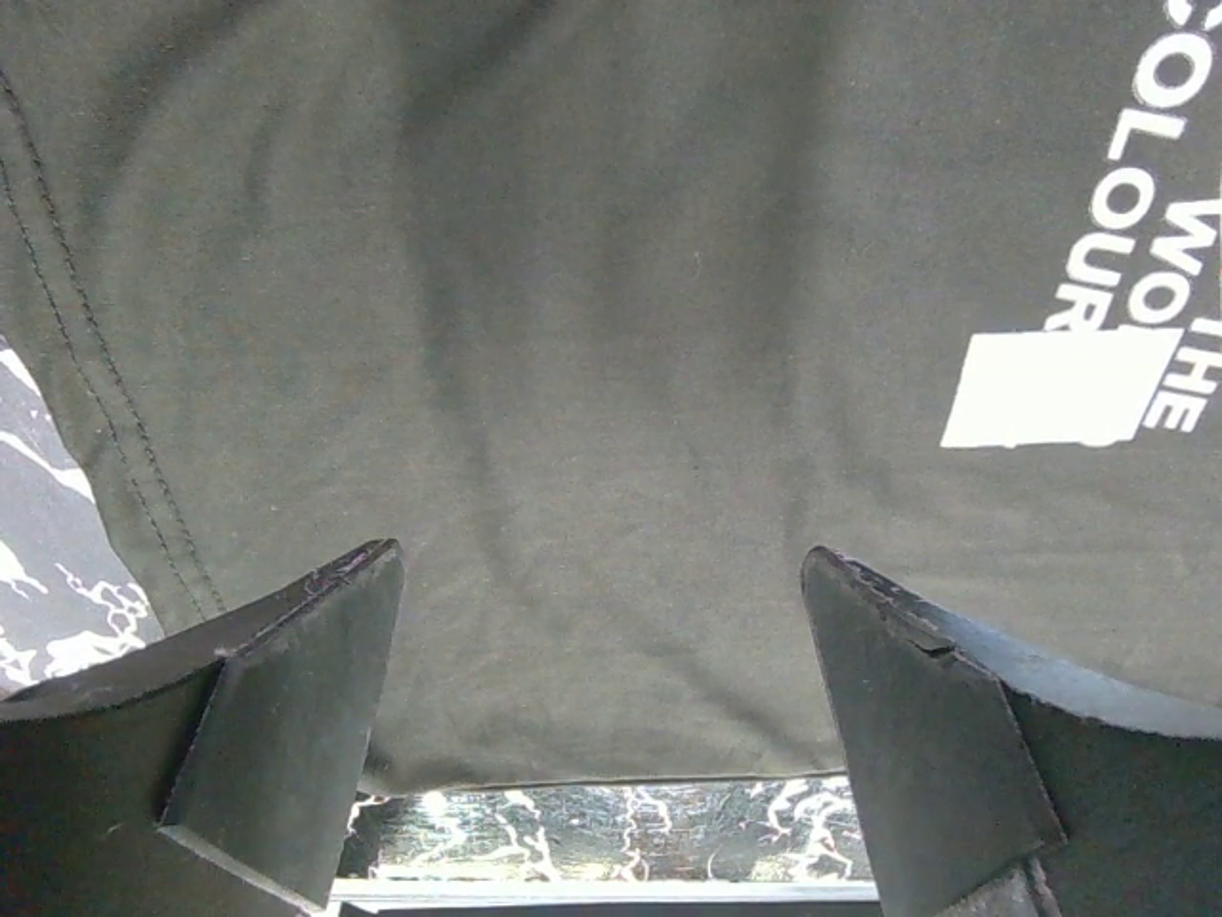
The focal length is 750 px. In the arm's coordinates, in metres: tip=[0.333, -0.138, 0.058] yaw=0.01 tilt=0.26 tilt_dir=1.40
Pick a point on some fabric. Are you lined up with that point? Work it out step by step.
Fabric: at (608, 304)
Where the gripper would land: (598, 434)
Error right in the picture ≈ 0.001 m
Error up in the picture ≈ 0.035 m
Picture right, in the arm's axes = (cos(yaw), sin(yaw)) = (cos(0.01), sin(0.01)) = (1.000, 0.010)
Picture up, in the arm's axes = (-sin(yaw), cos(yaw)) = (-0.010, 1.000)
Move = error right × picture right + error up × picture up = 0.001 × (1.000, 0.010) + 0.035 × (-0.010, 1.000) = (0.001, 0.035) m
New position = tip + move = (0.333, -0.138) + (0.001, 0.035) = (0.334, -0.103) m
Length of the move = √(0.001² + 0.035²) = 0.035 m
Lined up (within 0.02 m)? 0.035 ≥ 0.02, so no
